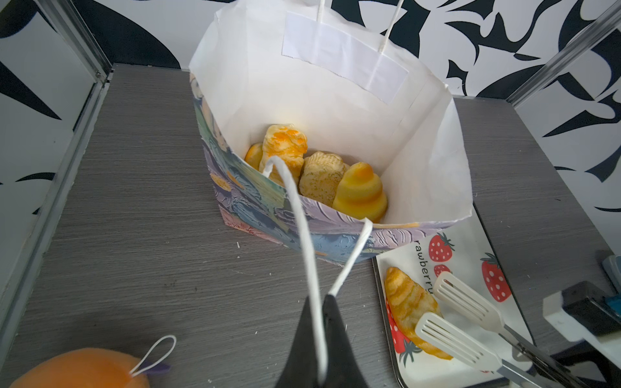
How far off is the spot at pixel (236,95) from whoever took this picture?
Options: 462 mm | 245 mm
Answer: 245 mm
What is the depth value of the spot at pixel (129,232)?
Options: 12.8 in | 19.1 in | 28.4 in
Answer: 12.8 in
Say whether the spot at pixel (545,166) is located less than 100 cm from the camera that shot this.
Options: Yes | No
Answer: Yes
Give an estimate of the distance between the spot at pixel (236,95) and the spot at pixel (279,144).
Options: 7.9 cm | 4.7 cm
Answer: 7.9 cm
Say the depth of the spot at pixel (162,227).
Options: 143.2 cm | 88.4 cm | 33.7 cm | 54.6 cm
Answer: 33.7 cm
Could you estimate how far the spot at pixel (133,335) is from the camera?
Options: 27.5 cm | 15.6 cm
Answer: 27.5 cm
